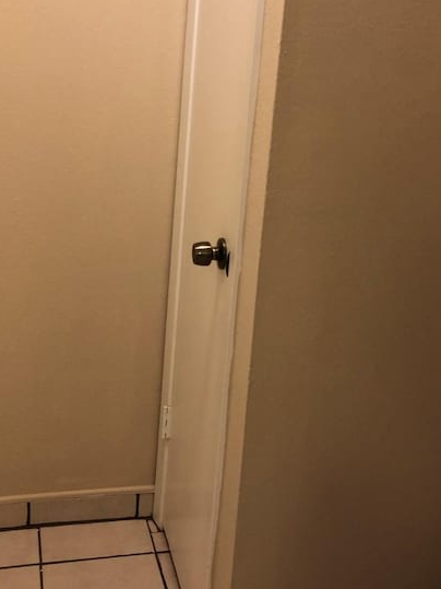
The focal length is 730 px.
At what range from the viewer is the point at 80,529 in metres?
2.12

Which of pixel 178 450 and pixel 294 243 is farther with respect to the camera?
pixel 178 450

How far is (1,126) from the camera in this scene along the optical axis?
5.68ft

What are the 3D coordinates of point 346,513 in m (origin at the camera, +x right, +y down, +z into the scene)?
(0.26, 0.44, 1.53)

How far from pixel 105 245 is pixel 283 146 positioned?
2.59 feet

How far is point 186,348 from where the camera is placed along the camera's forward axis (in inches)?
72.3

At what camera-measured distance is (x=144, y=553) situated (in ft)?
6.72

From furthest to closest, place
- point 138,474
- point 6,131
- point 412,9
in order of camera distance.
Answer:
point 138,474 → point 6,131 → point 412,9

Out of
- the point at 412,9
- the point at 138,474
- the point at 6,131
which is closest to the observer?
the point at 412,9

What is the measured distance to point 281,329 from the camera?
1349mm

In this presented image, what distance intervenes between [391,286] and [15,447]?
3.84 ft

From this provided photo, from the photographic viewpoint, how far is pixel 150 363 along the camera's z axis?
2.05 m

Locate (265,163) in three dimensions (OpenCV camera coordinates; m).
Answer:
(0.08, -0.23, 1.25)

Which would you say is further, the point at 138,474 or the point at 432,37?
the point at 138,474

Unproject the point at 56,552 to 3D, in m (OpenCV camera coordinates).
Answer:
(-0.45, 0.70, 2.02)

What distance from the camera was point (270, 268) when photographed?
1.30 metres

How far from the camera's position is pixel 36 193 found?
1.81 m

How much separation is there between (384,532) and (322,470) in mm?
228

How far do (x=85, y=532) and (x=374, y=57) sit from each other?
1536 millimetres

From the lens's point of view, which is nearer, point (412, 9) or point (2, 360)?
point (412, 9)

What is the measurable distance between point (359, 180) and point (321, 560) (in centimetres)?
79

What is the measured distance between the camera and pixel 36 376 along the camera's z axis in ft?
6.45

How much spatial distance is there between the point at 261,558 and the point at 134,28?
1.24m
